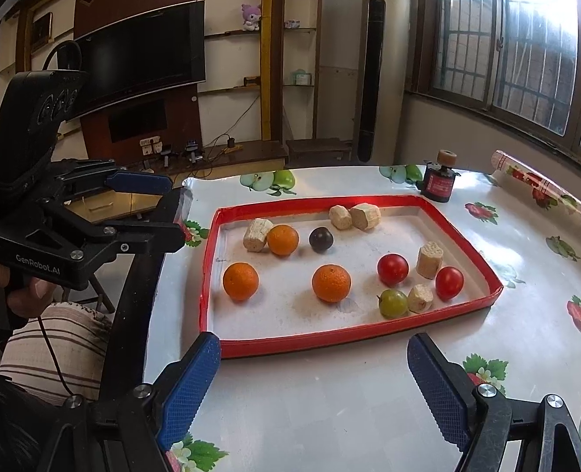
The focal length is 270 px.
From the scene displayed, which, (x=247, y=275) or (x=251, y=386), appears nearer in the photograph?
(x=251, y=386)

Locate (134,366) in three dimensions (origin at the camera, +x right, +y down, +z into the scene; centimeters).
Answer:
(-13.8, 10.8, 18.6)

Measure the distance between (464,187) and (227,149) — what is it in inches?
70.31

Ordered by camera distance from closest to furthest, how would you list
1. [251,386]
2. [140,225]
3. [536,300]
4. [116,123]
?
1. [140,225]
2. [251,386]
3. [536,300]
4. [116,123]

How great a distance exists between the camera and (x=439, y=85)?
1.70m

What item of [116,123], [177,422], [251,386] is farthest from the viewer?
[116,123]

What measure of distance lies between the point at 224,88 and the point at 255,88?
242mm

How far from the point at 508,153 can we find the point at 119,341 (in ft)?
5.62

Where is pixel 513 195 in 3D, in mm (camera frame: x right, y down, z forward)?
(527, -113, 479)

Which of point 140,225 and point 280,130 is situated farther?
point 280,130

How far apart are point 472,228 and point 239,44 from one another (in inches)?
82.00

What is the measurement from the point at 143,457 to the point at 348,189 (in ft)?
1.47

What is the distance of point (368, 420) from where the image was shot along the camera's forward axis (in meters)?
0.15

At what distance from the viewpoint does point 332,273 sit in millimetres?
239

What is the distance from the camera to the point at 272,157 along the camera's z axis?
1.84m

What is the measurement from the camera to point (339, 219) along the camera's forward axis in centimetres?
33.9

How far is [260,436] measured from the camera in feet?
0.49

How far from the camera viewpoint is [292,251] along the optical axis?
312 mm

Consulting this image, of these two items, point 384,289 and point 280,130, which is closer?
point 384,289

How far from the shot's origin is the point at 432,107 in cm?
161.9

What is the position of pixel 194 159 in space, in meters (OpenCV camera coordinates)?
(-0.688, -0.551, 1.799)

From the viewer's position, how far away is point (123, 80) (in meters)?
1.48

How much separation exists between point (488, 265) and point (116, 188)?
1.238 feet
